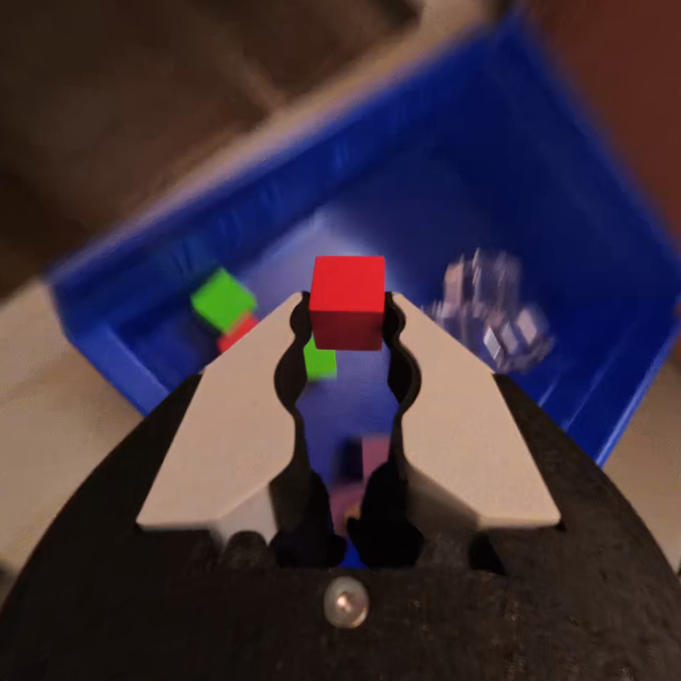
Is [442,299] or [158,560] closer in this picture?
[158,560]

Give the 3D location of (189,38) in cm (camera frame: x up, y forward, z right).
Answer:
(19.8, 25.2, -9.8)

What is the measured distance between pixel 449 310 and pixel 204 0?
0.266 m

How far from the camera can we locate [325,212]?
26.7 cm

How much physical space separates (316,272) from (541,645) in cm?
11.1

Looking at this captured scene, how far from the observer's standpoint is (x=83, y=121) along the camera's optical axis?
8.79 inches

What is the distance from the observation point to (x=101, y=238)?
0.715 ft

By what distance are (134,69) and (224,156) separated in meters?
0.070

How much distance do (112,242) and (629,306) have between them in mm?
310

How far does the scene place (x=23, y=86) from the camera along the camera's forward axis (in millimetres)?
215

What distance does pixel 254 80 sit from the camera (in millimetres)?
264

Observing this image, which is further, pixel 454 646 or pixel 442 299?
pixel 442 299

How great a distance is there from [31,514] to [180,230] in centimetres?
16.1

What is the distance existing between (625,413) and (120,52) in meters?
0.358

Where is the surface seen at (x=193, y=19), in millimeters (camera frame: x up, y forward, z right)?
(213, 255, -96)

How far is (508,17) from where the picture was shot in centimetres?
22.0

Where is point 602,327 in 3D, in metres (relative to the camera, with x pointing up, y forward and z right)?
(0.010, 0.264, 0.185)

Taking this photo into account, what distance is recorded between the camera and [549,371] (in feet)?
0.860

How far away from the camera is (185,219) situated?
0.469 feet

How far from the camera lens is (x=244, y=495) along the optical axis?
0.068 metres
